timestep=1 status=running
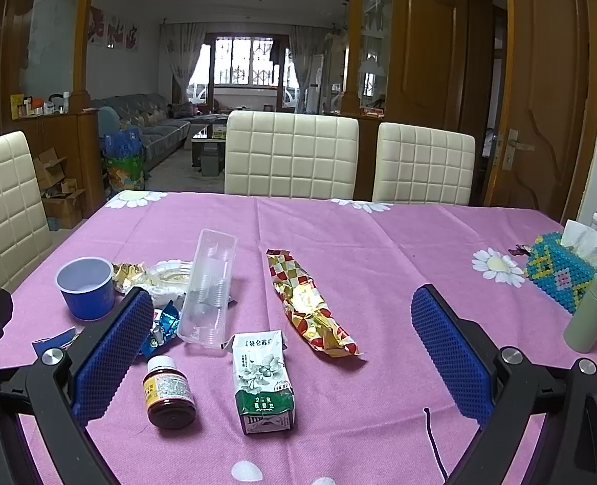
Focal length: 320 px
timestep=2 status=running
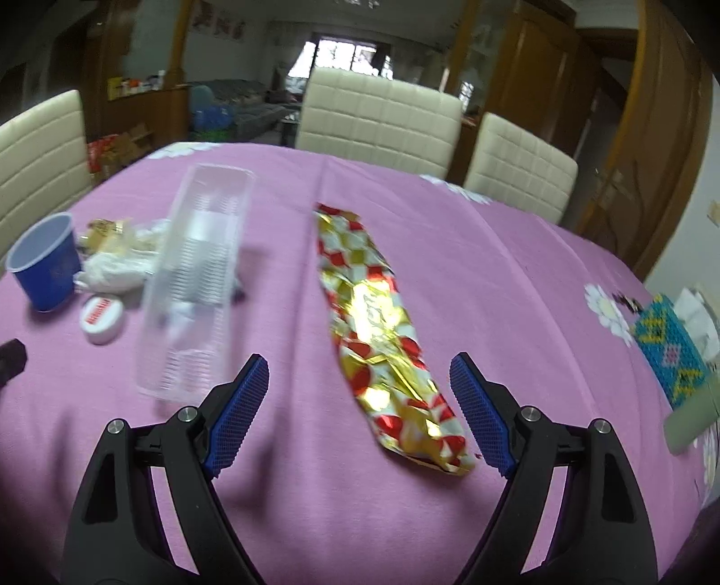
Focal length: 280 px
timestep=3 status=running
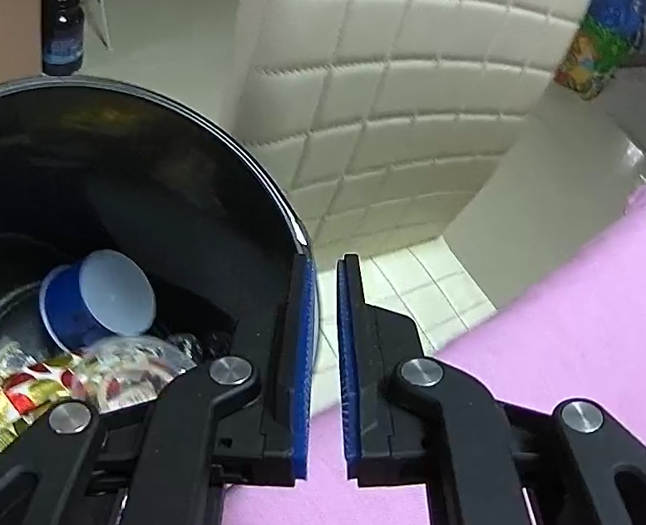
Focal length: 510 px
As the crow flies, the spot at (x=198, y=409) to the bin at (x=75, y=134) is 231 mm.
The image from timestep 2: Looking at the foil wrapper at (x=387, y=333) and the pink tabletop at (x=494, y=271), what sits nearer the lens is the foil wrapper.
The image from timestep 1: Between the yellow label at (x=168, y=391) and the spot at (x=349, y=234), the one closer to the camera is the yellow label at (x=168, y=391).
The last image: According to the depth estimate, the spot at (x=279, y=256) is 267 mm from the camera.
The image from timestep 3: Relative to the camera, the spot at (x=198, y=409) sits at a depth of 74 mm.
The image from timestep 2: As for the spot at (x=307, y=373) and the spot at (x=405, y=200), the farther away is the spot at (x=405, y=200).
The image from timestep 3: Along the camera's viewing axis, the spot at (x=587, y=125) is 2105 mm out.
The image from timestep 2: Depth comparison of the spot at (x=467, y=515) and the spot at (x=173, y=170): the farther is the spot at (x=173, y=170).
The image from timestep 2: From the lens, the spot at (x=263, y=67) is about 3774 mm away.
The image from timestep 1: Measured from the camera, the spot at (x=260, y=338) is 305 mm away.
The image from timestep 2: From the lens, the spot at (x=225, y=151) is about 421 mm away.
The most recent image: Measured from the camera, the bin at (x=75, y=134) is 252 mm away.
